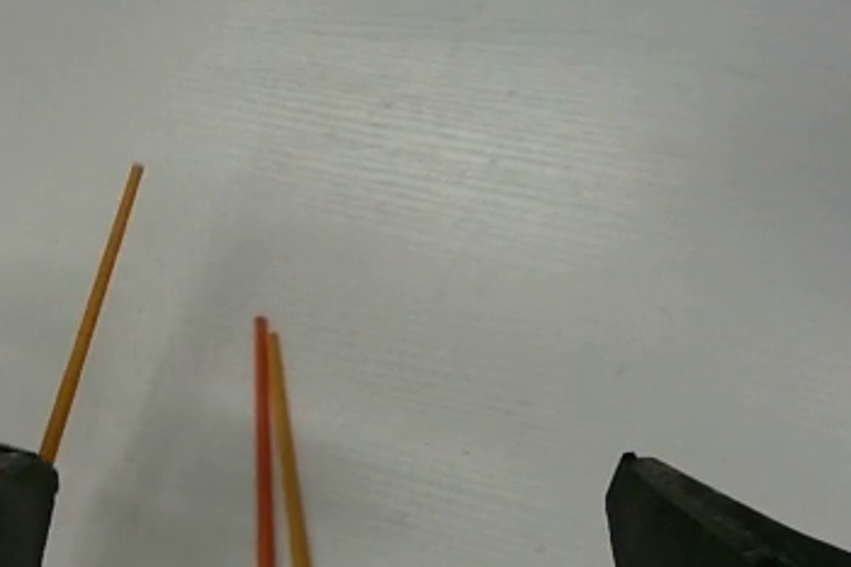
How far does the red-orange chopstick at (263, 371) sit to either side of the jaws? Around 2.5 centimetres to the left.
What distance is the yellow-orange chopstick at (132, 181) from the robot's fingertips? It's 30.0 centimetres.
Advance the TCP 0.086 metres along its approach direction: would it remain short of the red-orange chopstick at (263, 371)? yes
